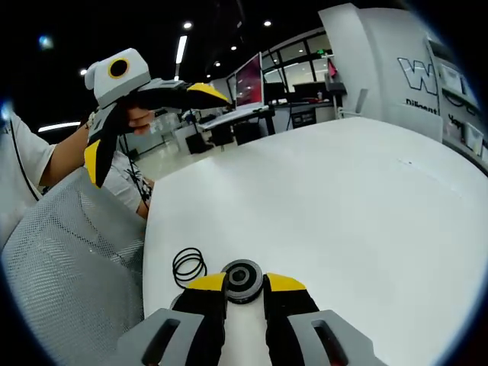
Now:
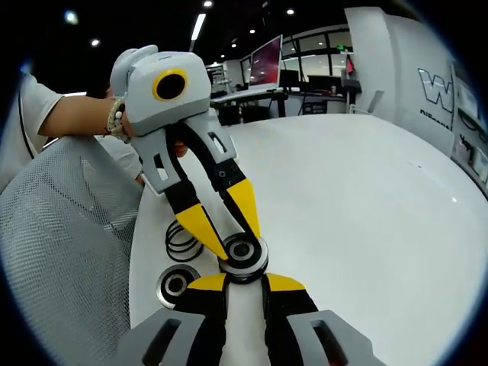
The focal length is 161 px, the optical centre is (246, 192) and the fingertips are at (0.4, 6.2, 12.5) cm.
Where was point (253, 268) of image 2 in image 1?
[250, 288]
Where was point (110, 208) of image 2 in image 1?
[114, 240]
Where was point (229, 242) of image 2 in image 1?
[228, 269]
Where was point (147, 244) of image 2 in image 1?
[156, 273]
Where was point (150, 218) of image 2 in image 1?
[156, 249]
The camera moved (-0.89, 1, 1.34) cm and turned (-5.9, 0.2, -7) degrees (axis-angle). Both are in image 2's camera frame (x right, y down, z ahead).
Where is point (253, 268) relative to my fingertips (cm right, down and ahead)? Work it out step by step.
Match in image 1: (250, 288)
Lens distortion: too large to triangulate
Estimated depth ~ 11.3 cm
Right of the camera ~ 0.5 cm
Down from the camera ~ 5.8 cm
Offset = (right, down, depth) - fingertips = (0.5, 5.8, 11.3) - (0.4, 6.2, 12.5) = (0.1, -0.4, -1.2) cm
Between the fingers? yes
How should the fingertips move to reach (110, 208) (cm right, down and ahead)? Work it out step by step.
Match in image 1: (114, 240)
Lens distortion: too large to triangulate
Estimated depth ~ 18.0 cm
Right of the camera ~ -20.7 cm
Down from the camera ~ 2.5 cm
Offset = (right, down, depth) - fingertips = (-20.7, 2.5, 18.0) - (0.4, 6.2, 12.5) = (-21.1, -3.7, 5.5) cm
Between the fingers? no
